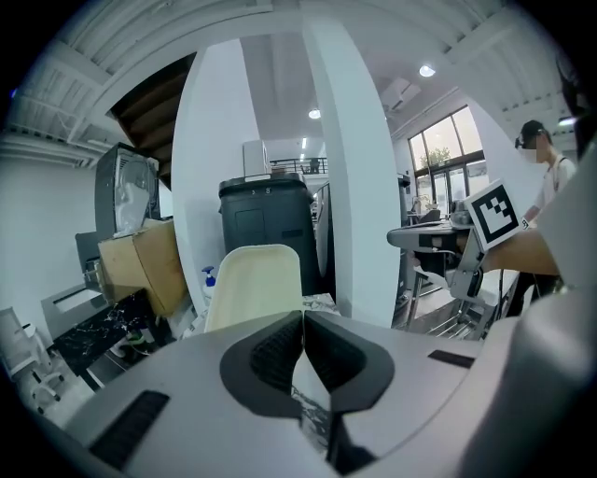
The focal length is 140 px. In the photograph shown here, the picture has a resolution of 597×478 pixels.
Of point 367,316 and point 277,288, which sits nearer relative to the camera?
point 277,288

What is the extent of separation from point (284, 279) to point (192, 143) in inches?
41.06

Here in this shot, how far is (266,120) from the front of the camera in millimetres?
3587

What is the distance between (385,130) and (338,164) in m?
0.246

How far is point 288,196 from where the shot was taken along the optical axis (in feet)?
2.479

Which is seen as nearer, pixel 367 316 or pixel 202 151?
pixel 367 316

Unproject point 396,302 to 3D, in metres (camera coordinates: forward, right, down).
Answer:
(0.880, 0.713, 0.462)

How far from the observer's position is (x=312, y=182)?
4.843m

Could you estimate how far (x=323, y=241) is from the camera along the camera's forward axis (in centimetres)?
107.7

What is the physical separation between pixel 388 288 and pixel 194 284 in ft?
3.277

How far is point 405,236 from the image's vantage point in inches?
7.49

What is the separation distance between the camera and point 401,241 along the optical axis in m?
0.197

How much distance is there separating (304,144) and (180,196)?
16.621 feet

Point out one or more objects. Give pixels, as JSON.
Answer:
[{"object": "soap dish", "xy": [254, 280]}]

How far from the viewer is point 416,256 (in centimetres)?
20.0

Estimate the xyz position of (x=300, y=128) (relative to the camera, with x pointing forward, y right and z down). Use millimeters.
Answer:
(4086, 1, -3820)

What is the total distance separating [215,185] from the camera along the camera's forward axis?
0.956m

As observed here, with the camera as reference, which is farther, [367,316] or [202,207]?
[202,207]
